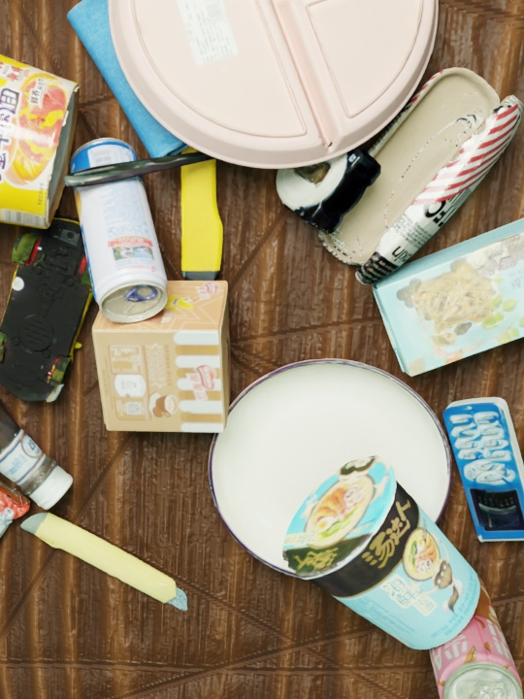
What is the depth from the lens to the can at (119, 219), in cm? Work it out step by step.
Opposite edges: (98, 139), (138, 322)
Real span across the view ≈ 13.7 cm
Apparent span = √((138 - 98)² + (322 - 139)²) = 187 px
Focal length ≈ 890 px
Depth = focal length · real span / apparent span = 890 · 13.7 / 187 = 65.2 cm
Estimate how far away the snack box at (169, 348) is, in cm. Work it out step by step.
Opposite edges: (169, 281), (168, 432)
Real span across the view ≈ 11.7 cm
Apparent span = √((169 - 168)² + (432 - 281)²) = 151 px
Depth = focal length · real span / apparent span = 890 · 11.7 / 151 = 69.0 cm
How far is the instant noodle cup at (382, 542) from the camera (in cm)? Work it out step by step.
Opposite edges: (319, 486), (446, 643)
Real span across the view ≈ 15.2 cm
Apparent span = √((446 - 319)² + (643 - 486)²) = 202 px
Depth = focal length · real span / apparent span = 890 · 15.2 / 202 = 67.0 cm
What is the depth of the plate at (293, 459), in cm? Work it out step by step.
Opposite edges: (207, 466), (450, 466)
Real span across the view ≈ 19.9 cm
Apparent span = 450 - 207 = 243 px
Depth = focal length · real span / apparent span = 890 · 19.9 / 243 = 72.9 cm
